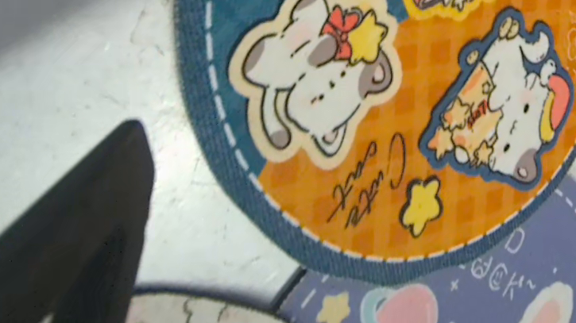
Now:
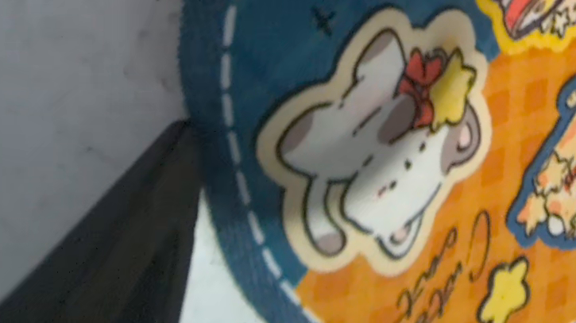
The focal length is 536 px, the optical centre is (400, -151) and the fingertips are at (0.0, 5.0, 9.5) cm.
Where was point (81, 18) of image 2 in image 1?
out of view
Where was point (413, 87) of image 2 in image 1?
[335, 31]
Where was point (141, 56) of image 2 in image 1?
[142, 27]
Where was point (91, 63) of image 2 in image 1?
[108, 33]
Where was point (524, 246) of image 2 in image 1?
[435, 168]
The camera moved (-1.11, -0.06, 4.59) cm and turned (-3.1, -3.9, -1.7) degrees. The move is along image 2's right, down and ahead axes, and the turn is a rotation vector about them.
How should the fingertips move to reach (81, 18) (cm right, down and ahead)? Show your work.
Same point in image 1: out of view, so can't triangulate
Depth by eye ≈ 8.5 cm
Right of the camera ≈ -5.0 cm
Down from the camera ≈ 2.5 cm
Offset = (right, down, depth) - fingertips = (-5.0, 2.5, 8.5) - (0.0, 5.0, 9.5) = (-5.0, -2.5, -1.0) cm
Between the fingers? no
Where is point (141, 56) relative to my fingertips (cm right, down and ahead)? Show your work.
Same point in image 1: (142, 27)
Lens distortion: small
Without the rotation = (142, 27) rotated by (3.1, 3.9, 1.7) degrees = (185, -16)
Disparity in y = -16 - 56 = -72 px
Pixels from centre = -16 - (-151) = 135 px
Depth = (focal length · move down - pixels from centre · move ahead) / disparity = (536 · (-0.06) - 135 · 4.59) / (-72) = (-32.16 - 619.65) / (-72) = -651.81 / (-72) = 9.1 cm
Right of the camera ≈ -4.4 cm
Down from the camera ≈ 3.3 cm
Offset = (right, down, depth) - fingertips = (-4.4, 3.3, 9.1) - (0.0, 5.0, 9.5) = (-4.4, -1.7, -0.4) cm
Between the fingers? maybe
